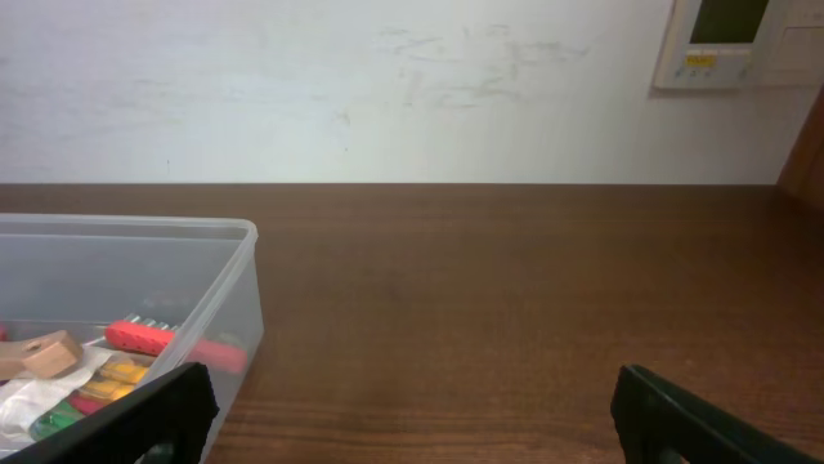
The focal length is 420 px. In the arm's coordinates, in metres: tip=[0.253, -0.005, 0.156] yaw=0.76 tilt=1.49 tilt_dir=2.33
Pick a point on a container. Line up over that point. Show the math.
Container: pixel (93, 268)
Spot straight below the gripper: below the picture
Offset right in the picture ≈ -0.250 m
Offset up in the picture ≈ 0.204 m
Picture right, in the arm's axes = (cos(yaw), sin(yaw)) = (cos(0.76), sin(0.76)) = (0.725, 0.689)
Picture up, in the arm's axes = (-sin(yaw), cos(yaw)) = (-0.689, 0.725)
Move = offset right * picture right + offset up * picture up = -0.250 * (0.725, 0.689) + 0.204 * (-0.689, 0.725) = (-0.322, -0.024) m
Target = tip + move = (0.253, -0.005) + (-0.322, -0.024) = (-0.069, -0.029) m
Length of the move = sqrt((-0.322)^2 + (-0.024)^2) = 0.323 m
Lined up before the move (within 0.02 m)? 0.323 >= 0.02, so no
